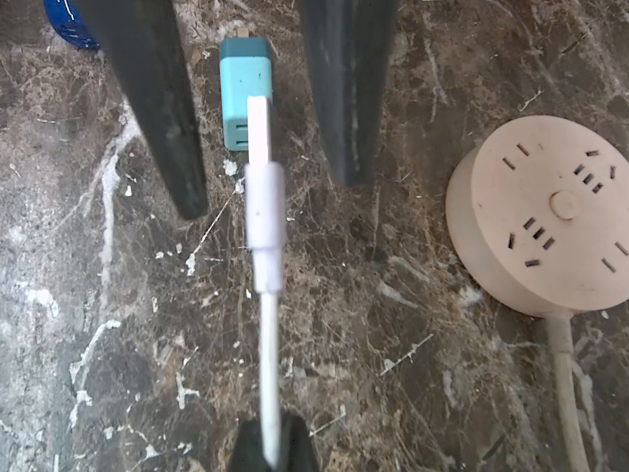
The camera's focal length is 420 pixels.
Relative to the camera, is the round pink socket hub located at (552, 217) farther off than point (570, 81)?
Answer:
No
Tell me how far into the scene point (91, 63) sits, measured from the camera. Roughly is fine. Spell it out.
Answer:
Two hundred thirty-nine millimetres
From where this photo was taken, how far away is the white USB plug located at (265, 203)? Roughly is fine. Spell it out.
Answer:
Seventy-eight millimetres
